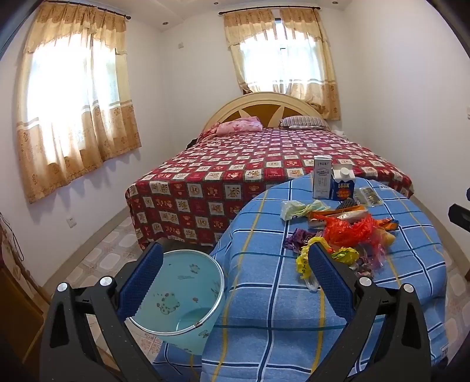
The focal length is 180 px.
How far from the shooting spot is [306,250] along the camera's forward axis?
0.27 m

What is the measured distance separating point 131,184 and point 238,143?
1.38m

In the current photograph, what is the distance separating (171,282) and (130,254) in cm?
111.3

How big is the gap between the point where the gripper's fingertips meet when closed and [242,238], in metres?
0.28

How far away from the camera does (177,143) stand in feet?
9.71

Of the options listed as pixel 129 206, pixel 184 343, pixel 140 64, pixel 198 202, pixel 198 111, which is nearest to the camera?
pixel 184 343

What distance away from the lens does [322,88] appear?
6.984 ft

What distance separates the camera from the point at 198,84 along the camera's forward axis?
2.49m

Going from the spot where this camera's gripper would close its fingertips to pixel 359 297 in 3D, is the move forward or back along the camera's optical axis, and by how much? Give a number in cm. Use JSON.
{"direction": "back", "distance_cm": 7.8}

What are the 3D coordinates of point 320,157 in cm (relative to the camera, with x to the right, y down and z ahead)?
(25.3, -10.7, 49.2)

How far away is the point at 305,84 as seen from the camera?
86.22 inches

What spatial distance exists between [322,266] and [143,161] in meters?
2.49

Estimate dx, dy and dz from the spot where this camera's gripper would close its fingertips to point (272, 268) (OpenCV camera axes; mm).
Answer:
(69, 102, 175)

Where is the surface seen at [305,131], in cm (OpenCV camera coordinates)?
(85.0, -75.2, 200.2)

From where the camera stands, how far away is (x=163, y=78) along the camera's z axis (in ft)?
7.92

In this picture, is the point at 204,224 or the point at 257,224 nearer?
the point at 257,224

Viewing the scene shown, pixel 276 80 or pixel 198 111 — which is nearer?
pixel 276 80

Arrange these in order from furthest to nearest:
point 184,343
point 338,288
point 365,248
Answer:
point 365,248 → point 184,343 → point 338,288

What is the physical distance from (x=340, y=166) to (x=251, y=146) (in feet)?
3.16

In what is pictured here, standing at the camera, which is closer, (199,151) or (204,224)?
(204,224)

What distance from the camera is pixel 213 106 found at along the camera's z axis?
260.8 centimetres

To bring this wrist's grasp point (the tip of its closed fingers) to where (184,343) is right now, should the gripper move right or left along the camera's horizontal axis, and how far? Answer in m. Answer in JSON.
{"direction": "left", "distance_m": 0.093}

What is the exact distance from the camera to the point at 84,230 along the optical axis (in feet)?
4.07

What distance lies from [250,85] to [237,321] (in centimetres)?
281.0

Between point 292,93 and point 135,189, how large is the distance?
2433 millimetres

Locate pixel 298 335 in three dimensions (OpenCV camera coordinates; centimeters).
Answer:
(9.2, 21.0, 19.3)

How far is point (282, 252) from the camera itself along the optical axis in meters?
0.34
